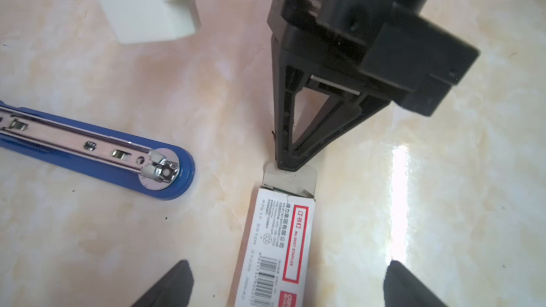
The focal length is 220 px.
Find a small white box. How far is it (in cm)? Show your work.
Pixel: (270, 296)
Edges: (245, 250), (307, 263)
Size in the image = √((307 − 245)² + (263 − 250)²) = 63 px
Physical size ≈ 4.1 cm
Depth = focal length × physical size ÷ size in the image = 220 × 4.1 ÷ 63 = 14.3 cm
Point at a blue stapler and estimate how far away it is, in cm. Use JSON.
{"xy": [148, 166], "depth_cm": 13.9}
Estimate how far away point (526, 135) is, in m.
0.171
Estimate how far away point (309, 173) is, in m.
0.163
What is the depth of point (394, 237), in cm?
15.0
